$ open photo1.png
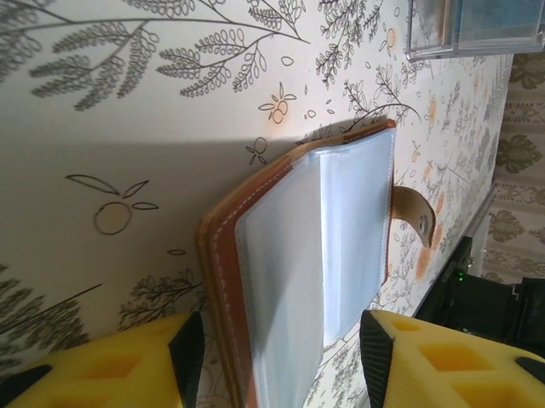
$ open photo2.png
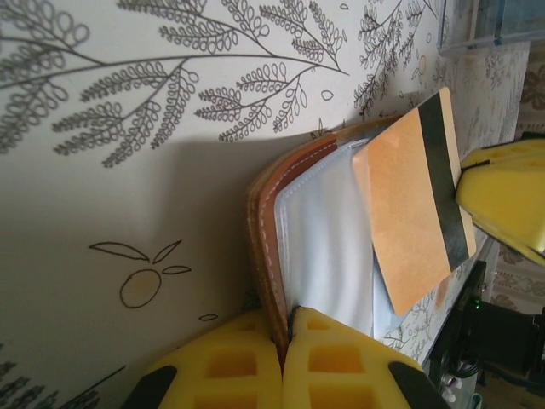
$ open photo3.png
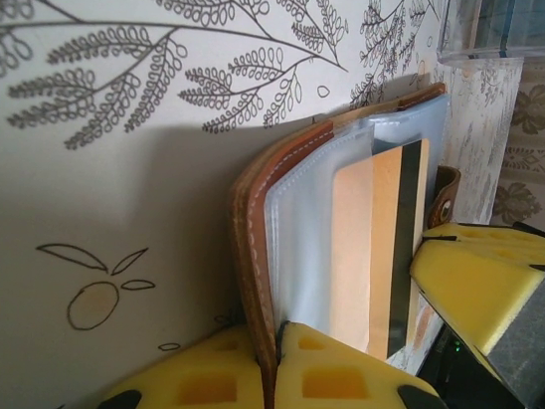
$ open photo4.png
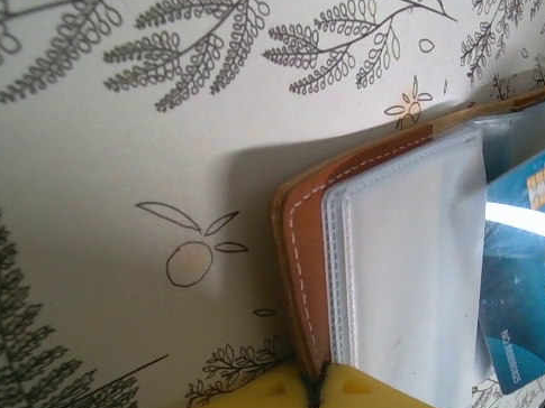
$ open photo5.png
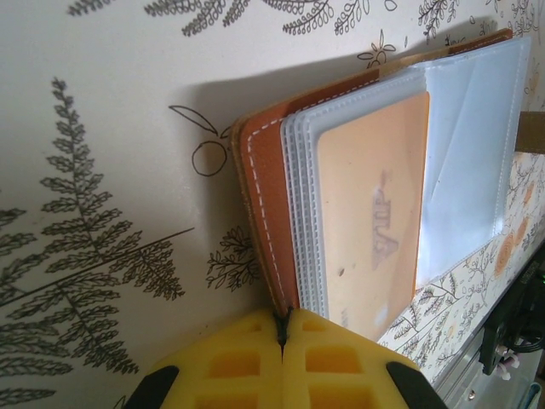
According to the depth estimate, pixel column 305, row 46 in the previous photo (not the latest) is 8.0 cm from the camera.
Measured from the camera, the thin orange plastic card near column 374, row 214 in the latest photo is 9.4 cm away.
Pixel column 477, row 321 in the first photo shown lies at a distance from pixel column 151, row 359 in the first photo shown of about 39.3 cm.
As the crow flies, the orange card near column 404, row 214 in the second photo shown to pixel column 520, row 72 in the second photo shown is 43.8 cm.
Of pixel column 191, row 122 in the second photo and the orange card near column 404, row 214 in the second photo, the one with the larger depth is the orange card near column 404, row 214 in the second photo.
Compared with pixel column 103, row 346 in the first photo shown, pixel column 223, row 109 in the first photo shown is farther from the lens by 2.6 cm.
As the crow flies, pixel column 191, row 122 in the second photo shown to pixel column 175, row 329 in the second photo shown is 4.5 cm.
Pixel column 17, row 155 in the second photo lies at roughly 4.7 cm from the camera.
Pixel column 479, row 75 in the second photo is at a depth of 25.7 cm.
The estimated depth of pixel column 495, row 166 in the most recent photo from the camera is 15.8 cm.
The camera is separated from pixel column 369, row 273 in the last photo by 10.0 cm.
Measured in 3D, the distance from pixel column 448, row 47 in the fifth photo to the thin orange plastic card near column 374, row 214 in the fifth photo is 8.1 cm.
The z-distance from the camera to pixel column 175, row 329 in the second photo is 7.4 cm.
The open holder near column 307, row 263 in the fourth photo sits 7.9 cm from the camera.
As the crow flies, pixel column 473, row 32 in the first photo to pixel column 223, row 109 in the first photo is 14.6 cm.
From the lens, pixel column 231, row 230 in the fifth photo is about 8.2 cm away.
